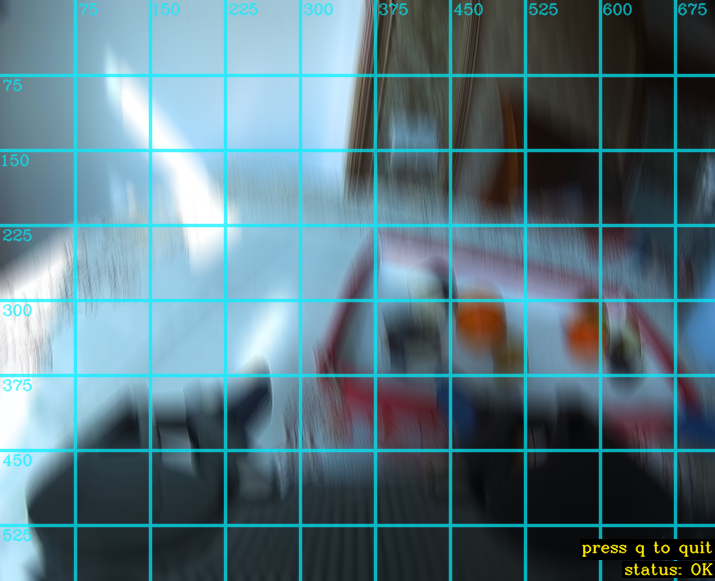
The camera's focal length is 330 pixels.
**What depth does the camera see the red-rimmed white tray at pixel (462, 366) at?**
23.5 centimeters

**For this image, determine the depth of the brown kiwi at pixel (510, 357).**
21.5 centimeters

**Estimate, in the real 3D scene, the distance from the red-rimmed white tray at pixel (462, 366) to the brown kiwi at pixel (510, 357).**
3.7 centimeters

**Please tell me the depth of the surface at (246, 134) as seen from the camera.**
71.2 centimeters

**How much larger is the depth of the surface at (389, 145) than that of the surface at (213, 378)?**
64.6 centimeters

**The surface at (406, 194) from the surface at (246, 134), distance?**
49.2 centimeters

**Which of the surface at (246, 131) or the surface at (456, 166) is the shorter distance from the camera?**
the surface at (246, 131)

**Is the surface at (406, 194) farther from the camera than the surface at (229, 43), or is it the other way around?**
the surface at (406, 194)

